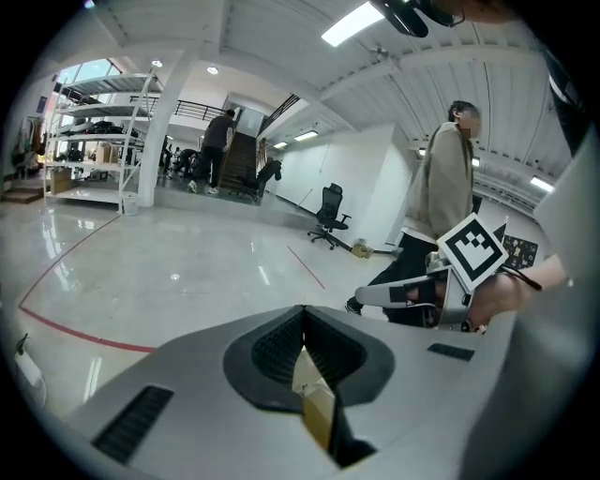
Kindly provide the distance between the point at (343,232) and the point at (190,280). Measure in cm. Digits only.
270.4
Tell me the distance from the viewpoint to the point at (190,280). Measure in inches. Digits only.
32.4
